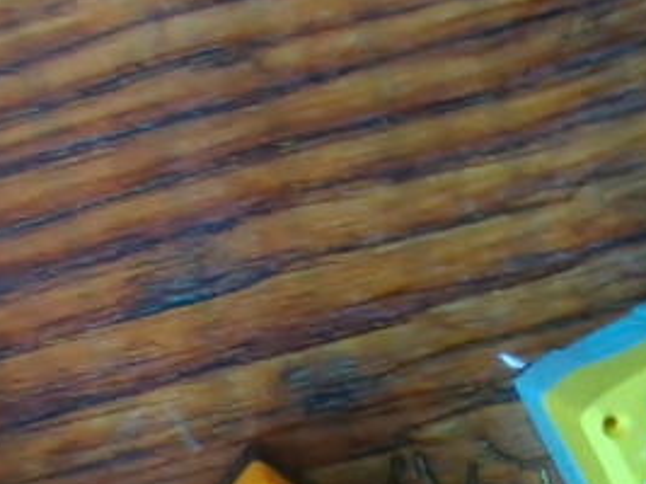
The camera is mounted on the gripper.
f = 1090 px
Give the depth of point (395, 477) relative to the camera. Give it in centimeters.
Approximately 39.9 cm.
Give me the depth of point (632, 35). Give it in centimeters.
I'd estimate 40.2 cm.
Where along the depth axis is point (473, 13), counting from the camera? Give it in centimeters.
It's 39.5 cm away.
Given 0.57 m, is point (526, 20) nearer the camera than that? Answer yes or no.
Yes
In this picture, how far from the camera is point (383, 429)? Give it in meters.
0.398 m, roughly.
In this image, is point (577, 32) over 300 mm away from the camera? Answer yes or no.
Yes
